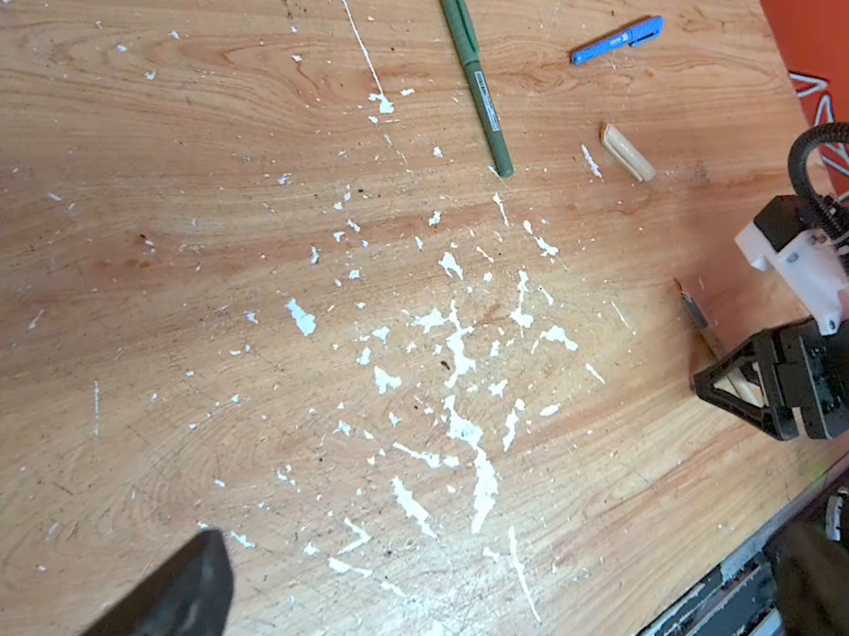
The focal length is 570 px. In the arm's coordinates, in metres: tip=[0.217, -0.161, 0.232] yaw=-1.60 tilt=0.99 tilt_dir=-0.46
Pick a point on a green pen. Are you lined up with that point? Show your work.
Green pen: at (455, 10)
Going straight down, the gripper lands at: (250, 517)
Offset right in the picture ≈ 0.089 m
Offset up in the picture ≈ 0.312 m
Picture right, in the arm's axes = (cos(yaw), sin(yaw)) = (cos(-1.60), sin(-1.60)) = (-0.029, -1.000)
Picture up, in the arm's axes = (-sin(yaw), cos(yaw)) = (1.000, -0.029)
Move = offset right × picture right + offset up × picture up = 0.089 × (-0.029, -1.000) + 0.312 × (1.000, -0.029) = (0.309, -0.098) m
Target = tip + move = (0.217, -0.161) + (0.309, -0.098) = (0.526, -0.259) m
Distance to move = √(0.309² + (-0.098)²) = 0.324 m
Lined up (within 0.02 m)? 0.324 ≥ 0.02, so no
